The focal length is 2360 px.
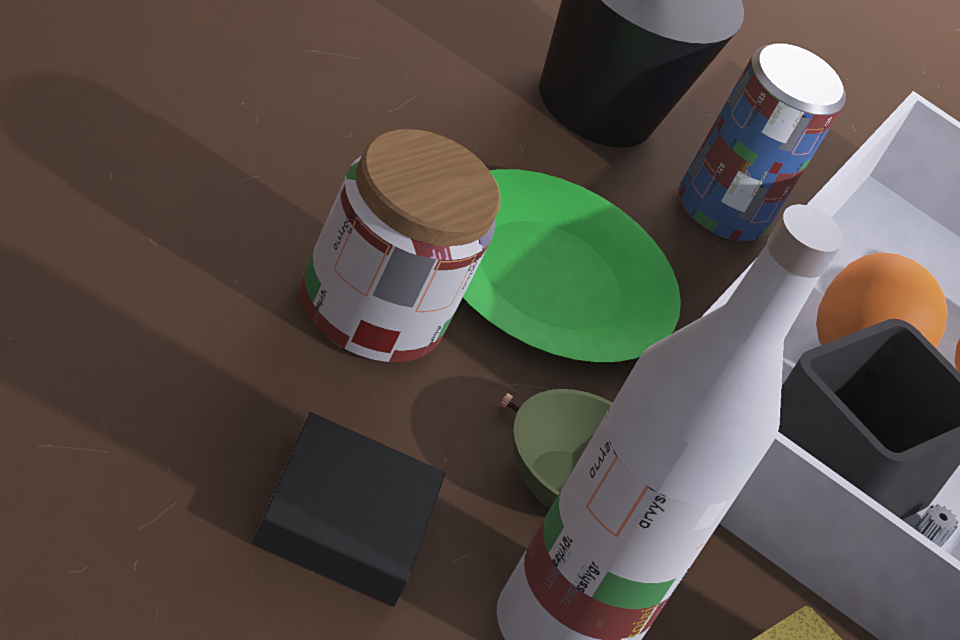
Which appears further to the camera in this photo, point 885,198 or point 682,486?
point 885,198

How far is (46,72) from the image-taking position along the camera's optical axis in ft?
4.67

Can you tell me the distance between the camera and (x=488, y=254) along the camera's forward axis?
4.746 feet

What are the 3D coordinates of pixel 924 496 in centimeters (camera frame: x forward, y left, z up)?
(140.7, -26.6, -10.5)

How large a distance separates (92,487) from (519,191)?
0.40m

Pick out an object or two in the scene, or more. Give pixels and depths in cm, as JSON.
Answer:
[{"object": "box", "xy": [350, 509], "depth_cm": 122.9}, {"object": "bin", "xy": [888, 403], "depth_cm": 144.1}]

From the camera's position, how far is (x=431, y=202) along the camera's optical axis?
4.231ft

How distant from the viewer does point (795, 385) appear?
1359 millimetres

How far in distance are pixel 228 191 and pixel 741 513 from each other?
35.8cm

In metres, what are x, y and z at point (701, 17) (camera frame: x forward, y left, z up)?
(1.526, -0.144, 0.196)

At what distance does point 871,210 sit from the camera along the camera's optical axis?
163.3cm

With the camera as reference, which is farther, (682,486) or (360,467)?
(360,467)

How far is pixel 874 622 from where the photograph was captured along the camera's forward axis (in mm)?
1334

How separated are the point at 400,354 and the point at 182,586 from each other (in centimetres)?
22.2

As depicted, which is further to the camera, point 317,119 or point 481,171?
point 317,119

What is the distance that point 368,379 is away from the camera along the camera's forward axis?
1336 millimetres

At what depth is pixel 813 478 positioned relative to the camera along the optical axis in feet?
4.30

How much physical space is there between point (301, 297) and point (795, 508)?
0.31m
